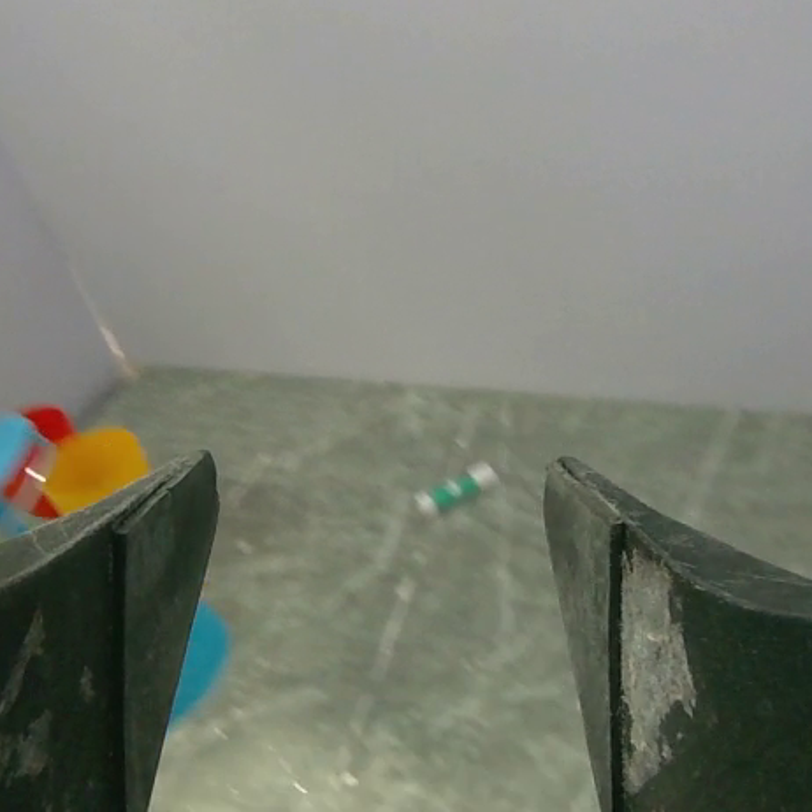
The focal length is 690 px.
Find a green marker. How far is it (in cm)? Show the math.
Position in the image: (447, 496)
Edge pixels: (419, 509), (494, 471)
Apparent size = √((494 - 419)² + (509 - 471)²) = 84 px
Real size ≈ 8.5 cm
Depth = focal length × real size / apparent size = 690 × 8.5 / 84 = 69.8 cm
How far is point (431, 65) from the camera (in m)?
0.597
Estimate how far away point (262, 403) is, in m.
0.873
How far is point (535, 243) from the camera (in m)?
0.676
